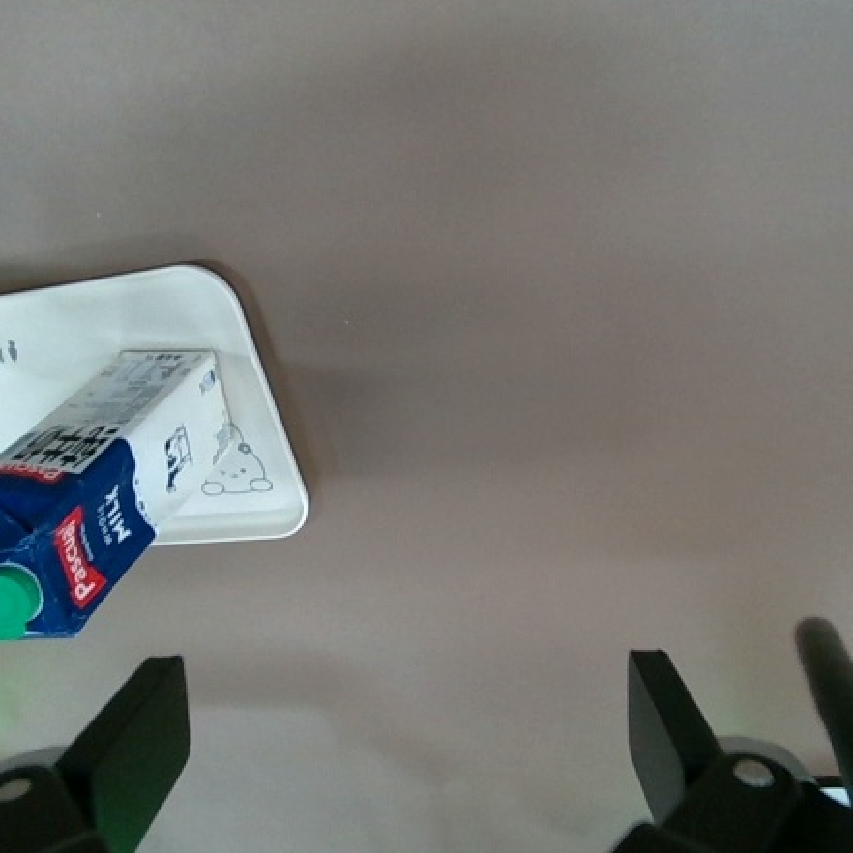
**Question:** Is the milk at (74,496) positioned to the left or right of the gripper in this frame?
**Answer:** left

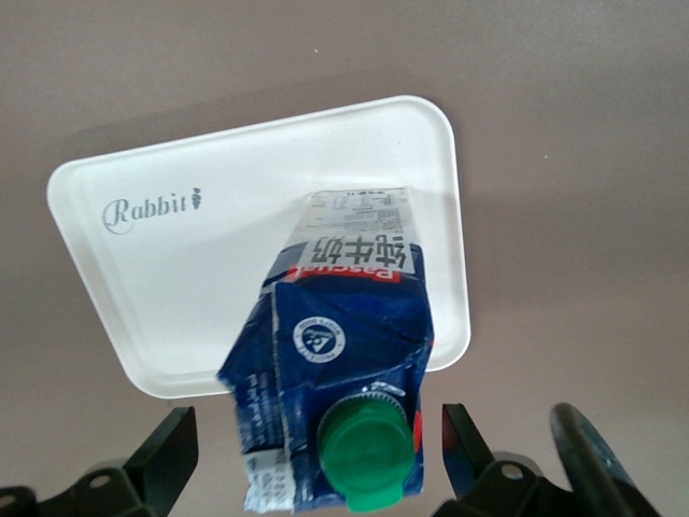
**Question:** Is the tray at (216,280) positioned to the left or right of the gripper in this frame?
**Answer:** left

